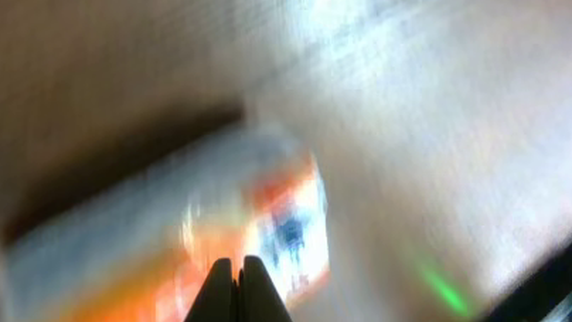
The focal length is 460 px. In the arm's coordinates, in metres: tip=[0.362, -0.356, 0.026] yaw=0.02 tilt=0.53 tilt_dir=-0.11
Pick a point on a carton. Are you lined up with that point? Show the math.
Carton: pixel (170, 260)
Spot straight below the gripper: (213, 248)
Gap right in the image ≈ -0.010 m
Gap up in the image ≈ 0.000 m
Image right, in the arm's axes = (cos(yaw), sin(yaw)) = (cos(0.02), sin(0.02)) = (1.000, 0.020)
Image up, in the arm's axes = (-sin(yaw), cos(yaw)) = (-0.020, 1.000)
Move = gap right * image right + gap up * image up = -0.010 * (1.000, 0.020) + 0.000 * (-0.020, 1.000) = (-0.010, 0.000) m
Target = tip + move = (0.362, -0.356) + (-0.010, 0.000) = (0.352, -0.356) m
Length of the move = sqrt((-0.010)^2 + 0.000^2) = 0.010 m
Lined up (within 0.02 m)? 0.010 < 0.02, so yes
